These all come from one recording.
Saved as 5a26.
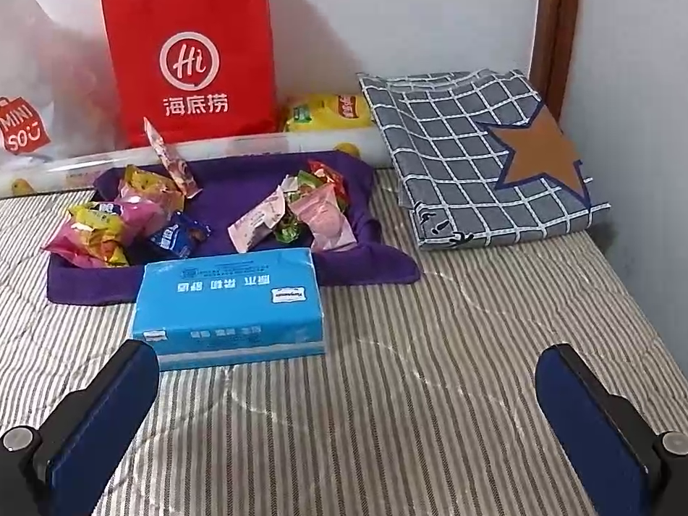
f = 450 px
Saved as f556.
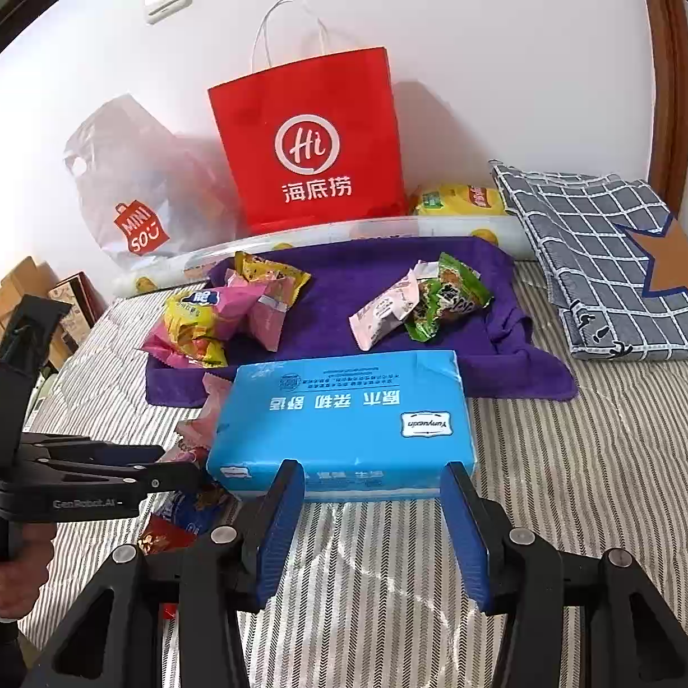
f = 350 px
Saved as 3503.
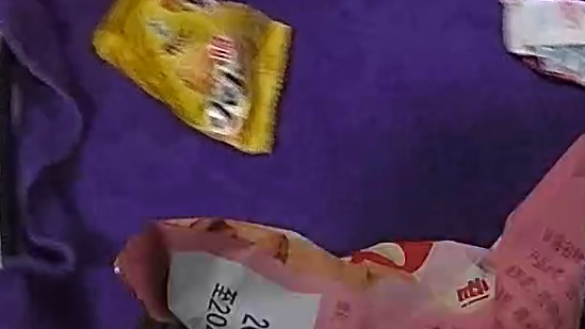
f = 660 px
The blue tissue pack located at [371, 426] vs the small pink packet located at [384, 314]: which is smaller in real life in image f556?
the small pink packet
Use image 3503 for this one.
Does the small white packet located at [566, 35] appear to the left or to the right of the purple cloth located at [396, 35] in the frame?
right
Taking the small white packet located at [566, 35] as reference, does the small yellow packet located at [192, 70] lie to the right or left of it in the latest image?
left
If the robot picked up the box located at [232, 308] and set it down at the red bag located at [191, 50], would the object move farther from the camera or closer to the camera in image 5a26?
farther
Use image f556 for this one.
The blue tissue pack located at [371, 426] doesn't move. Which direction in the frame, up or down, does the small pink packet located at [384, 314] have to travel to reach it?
down
